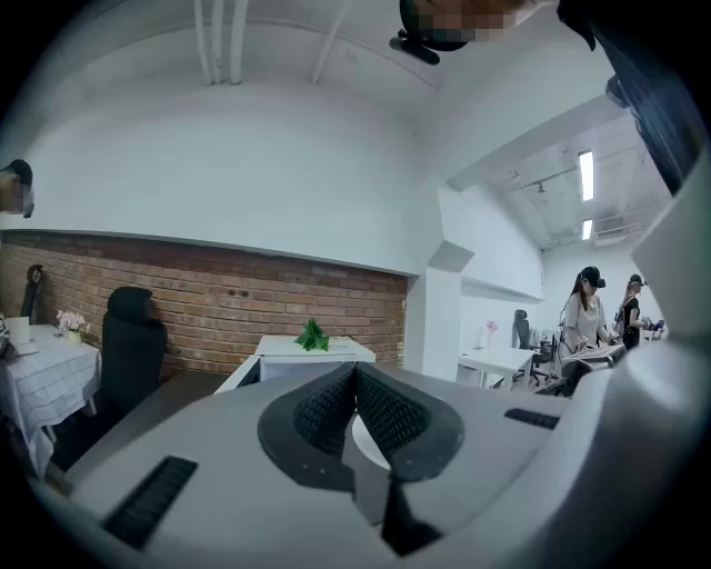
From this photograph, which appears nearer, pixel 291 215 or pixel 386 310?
pixel 291 215

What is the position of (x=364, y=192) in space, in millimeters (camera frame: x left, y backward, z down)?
(-64, -995, -578)

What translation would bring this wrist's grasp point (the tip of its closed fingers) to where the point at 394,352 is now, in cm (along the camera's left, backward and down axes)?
(-27.5, -100.7, 44.2)

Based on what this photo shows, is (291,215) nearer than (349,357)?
No

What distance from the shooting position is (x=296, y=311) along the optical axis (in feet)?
2.897

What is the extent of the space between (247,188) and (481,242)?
2.178 m

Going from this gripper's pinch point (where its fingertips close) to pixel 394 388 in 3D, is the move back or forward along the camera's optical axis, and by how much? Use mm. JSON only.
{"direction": "back", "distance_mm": 36}

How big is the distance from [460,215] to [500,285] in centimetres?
133.4

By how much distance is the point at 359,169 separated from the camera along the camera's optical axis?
100.1cm

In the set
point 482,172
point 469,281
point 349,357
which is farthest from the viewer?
point 469,281

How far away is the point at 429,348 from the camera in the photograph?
1008 millimetres

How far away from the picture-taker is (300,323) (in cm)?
88.5

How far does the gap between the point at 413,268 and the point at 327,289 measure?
0.589 metres

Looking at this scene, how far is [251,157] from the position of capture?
2.355ft

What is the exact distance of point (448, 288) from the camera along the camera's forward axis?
3.737 feet

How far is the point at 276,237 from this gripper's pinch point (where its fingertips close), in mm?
797

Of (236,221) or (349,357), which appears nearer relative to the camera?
(349,357)

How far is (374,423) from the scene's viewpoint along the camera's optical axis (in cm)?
8.0

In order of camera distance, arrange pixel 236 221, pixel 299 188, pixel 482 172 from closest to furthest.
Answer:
pixel 236 221 → pixel 299 188 → pixel 482 172

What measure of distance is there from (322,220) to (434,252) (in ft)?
2.364

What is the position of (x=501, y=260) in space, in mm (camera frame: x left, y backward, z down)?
(-1980, -1827, -302)

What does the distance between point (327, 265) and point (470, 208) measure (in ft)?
5.842

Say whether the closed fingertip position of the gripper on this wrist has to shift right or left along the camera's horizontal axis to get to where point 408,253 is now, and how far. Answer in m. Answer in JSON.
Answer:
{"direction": "right", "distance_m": 0.350}

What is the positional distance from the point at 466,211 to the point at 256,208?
1.447m

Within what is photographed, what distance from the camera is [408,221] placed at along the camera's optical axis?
3.686 feet

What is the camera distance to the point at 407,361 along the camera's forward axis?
1.094m

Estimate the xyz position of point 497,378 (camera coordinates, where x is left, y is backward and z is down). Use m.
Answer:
(-1.983, -1.727, 1.334)
